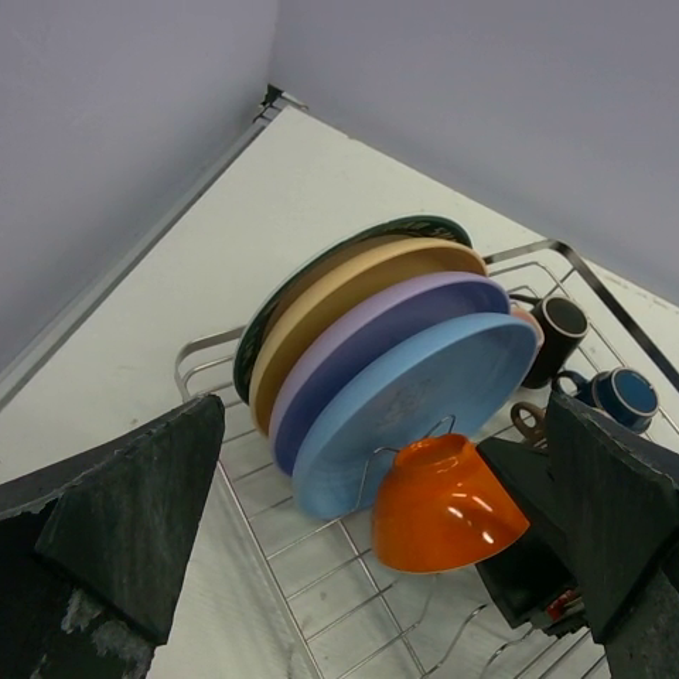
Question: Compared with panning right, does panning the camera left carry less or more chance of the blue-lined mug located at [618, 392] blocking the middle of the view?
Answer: Less.

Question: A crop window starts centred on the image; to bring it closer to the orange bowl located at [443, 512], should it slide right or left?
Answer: Right.

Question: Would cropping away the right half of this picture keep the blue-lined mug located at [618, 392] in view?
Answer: No.

